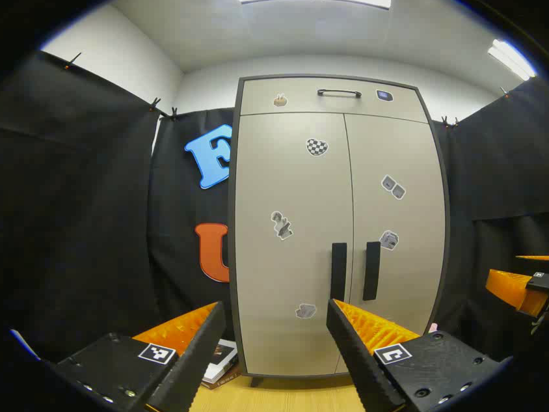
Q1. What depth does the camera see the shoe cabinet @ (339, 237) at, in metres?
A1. 0.428 m

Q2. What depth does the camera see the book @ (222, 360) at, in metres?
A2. 0.497 m

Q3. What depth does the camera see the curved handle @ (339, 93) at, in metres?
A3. 0.466 m

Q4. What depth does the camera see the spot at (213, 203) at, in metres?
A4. 0.976 m

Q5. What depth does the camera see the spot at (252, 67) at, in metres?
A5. 1.524 m

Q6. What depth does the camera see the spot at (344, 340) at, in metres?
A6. 0.095 m

